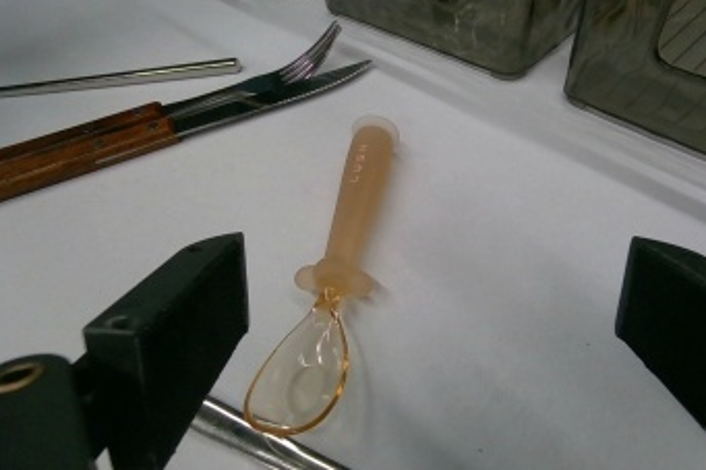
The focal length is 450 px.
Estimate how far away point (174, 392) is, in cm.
6.7
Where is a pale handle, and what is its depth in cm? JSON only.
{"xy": [336, 274], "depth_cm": 15.4}
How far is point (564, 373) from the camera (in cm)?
13.1
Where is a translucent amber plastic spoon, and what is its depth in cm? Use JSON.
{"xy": [297, 388], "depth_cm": 13.7}
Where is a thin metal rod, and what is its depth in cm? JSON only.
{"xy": [218, 67], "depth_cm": 26.5}
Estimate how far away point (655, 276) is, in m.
0.080
